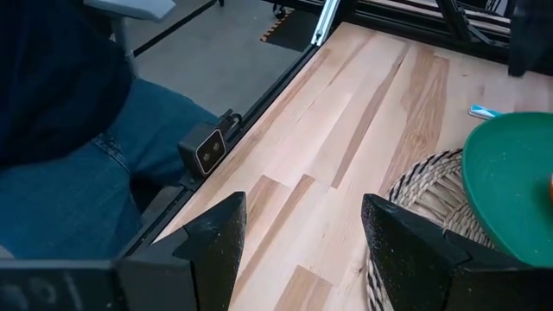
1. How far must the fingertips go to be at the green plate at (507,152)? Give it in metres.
0.359
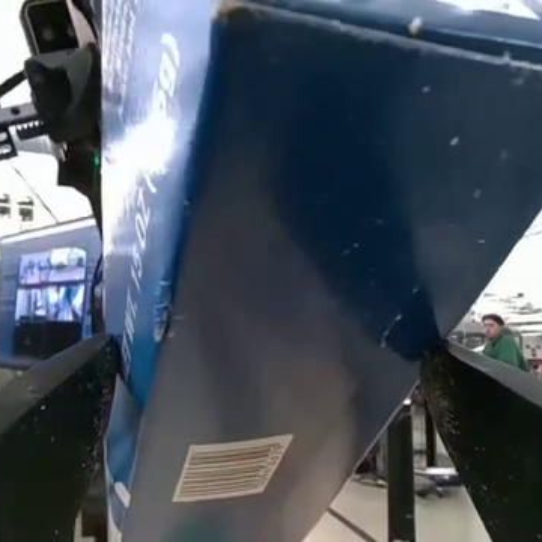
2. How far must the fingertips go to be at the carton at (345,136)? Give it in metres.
0.058
